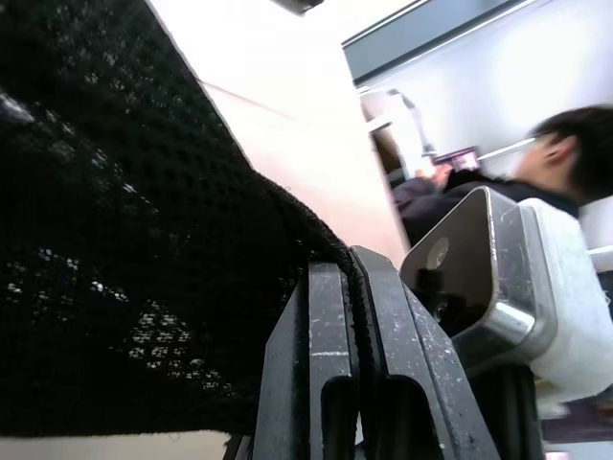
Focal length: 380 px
So how far away from us is the person at (566, 153) in this picture? I need it in cm. Answer: 84.9cm
Estimate depth: point (358, 329). I need it in cm. Answer: 6.7cm
What depth would a depth sensor at the camera report for point (229, 271)? I need it in cm. Answer: 9.2cm
I wonder if point (191, 195) is further away from the camera than point (574, 176). Answer: No
Need the closer of point (200, 219) and point (374, 354) to the camera. Answer: Point (374, 354)
Range to point (375, 289)? I need it in cm. Answer: 7.3cm
